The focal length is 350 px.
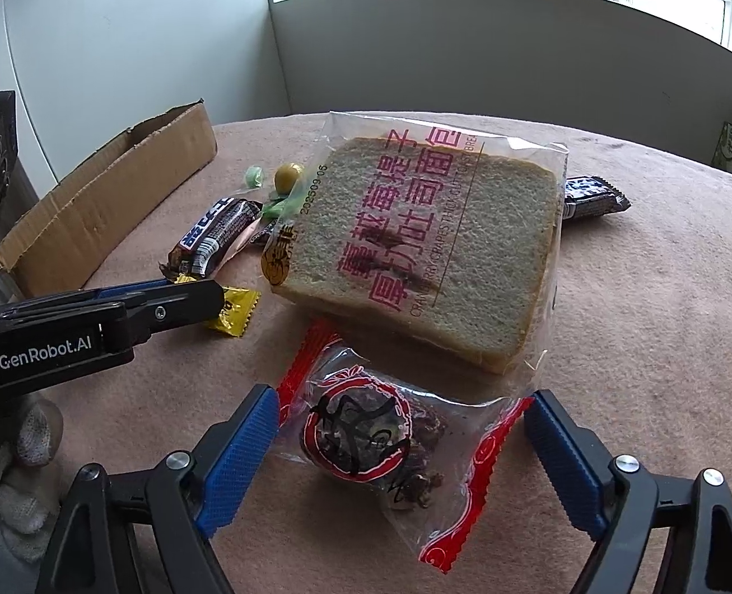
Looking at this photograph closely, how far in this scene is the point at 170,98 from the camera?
0.462 meters

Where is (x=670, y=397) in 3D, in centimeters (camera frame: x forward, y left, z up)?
(9.6, -12.5, -4.3)

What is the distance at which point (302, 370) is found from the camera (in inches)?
4.76

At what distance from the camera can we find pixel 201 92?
0.524 metres

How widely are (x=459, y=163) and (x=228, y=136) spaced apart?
35.3 centimetres

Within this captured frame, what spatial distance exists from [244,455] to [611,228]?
0.732 feet

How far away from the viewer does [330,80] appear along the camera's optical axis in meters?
0.710

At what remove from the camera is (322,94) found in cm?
74.6

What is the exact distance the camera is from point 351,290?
12.3cm

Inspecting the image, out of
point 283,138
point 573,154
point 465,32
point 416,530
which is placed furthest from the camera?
point 465,32

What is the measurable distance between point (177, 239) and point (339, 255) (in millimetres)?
165

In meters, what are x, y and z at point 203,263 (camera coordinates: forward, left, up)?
(0.179, 0.092, 0.019)

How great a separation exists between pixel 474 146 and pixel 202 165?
300mm

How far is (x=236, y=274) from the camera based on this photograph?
184 mm

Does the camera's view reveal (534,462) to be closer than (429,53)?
Yes

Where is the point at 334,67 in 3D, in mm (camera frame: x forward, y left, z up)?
(683, 88, 541)

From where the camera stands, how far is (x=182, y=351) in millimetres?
154

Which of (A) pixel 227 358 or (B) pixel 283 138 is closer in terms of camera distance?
(A) pixel 227 358

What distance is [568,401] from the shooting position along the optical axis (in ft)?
0.356

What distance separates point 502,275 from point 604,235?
0.388 ft

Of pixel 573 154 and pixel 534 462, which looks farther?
pixel 573 154

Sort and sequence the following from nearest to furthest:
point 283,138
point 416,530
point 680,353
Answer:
point 416,530
point 680,353
point 283,138

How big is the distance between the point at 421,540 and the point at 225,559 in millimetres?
70
